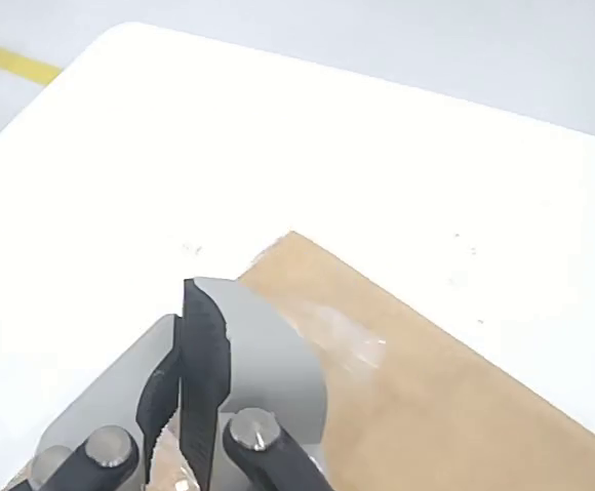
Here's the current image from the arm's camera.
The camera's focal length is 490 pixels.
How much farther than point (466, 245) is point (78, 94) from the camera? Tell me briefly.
My estimate is 23.9 cm.

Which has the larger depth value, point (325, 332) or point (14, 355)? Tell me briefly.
Looks like point (14, 355).

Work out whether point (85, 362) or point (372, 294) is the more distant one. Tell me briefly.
The farther one is point (85, 362).

